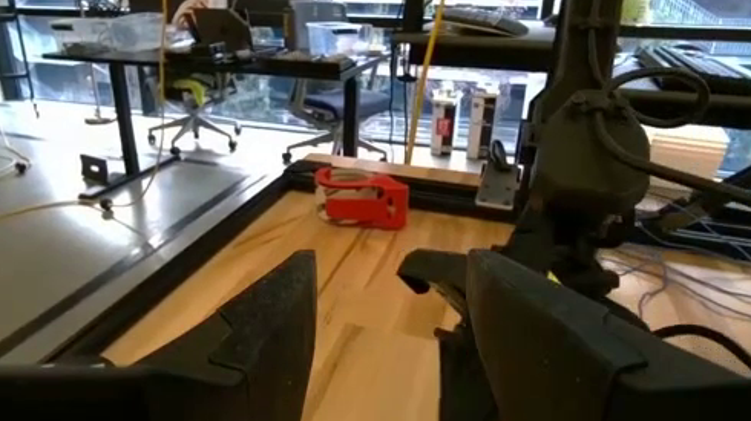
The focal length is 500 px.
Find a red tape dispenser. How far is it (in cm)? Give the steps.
Position in the image: (364, 198)
Edges: (318, 192), (408, 204)
Span in pixels = sqrt((408 - 318)^2 + (204 - 192)^2) = 91 px
Physical span ≈ 11.9 cm
Depth = focal length * physical span / span in pixels = 500 * 11.9 / 91 = 65.4 cm
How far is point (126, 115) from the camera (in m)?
2.871
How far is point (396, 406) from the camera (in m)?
0.382
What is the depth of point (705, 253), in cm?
60.5
